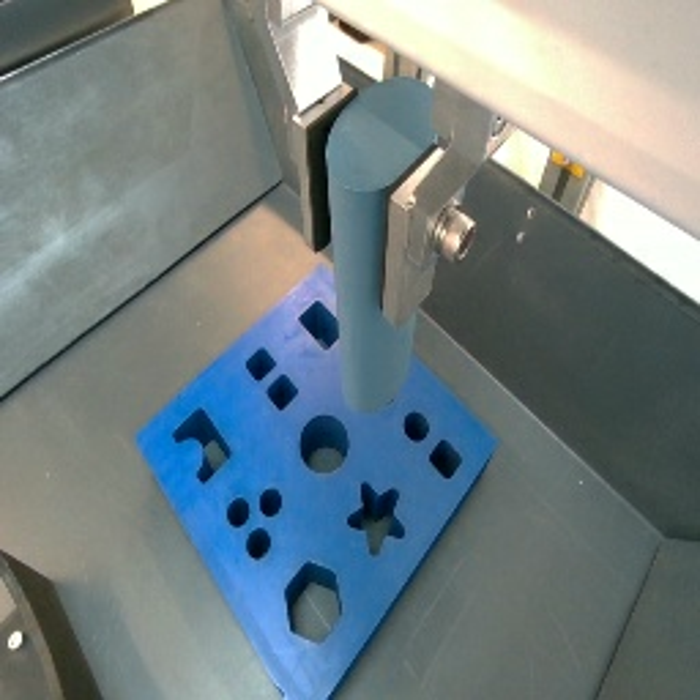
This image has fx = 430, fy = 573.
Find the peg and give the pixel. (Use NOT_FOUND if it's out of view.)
x=365, y=318
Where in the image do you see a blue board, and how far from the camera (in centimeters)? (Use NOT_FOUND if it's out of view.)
x=329, y=520, 34 cm
